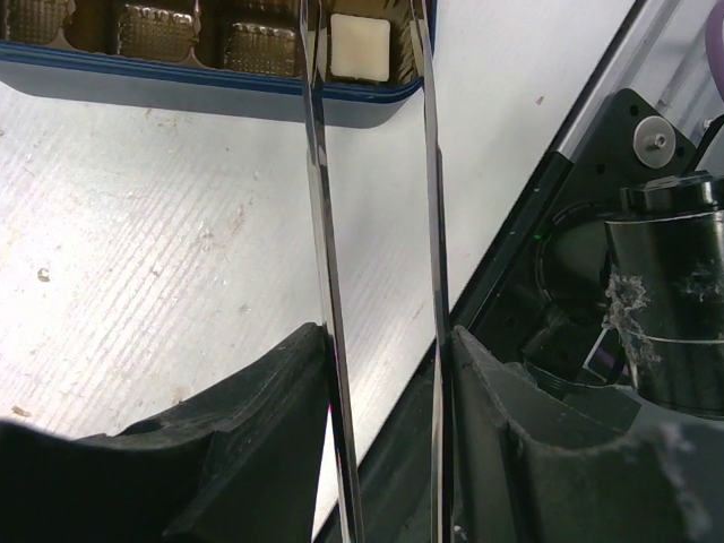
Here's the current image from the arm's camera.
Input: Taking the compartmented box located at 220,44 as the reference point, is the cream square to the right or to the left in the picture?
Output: Right.
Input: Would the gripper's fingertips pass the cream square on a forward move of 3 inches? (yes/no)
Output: No.
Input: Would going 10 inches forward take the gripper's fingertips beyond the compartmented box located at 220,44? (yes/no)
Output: Yes.
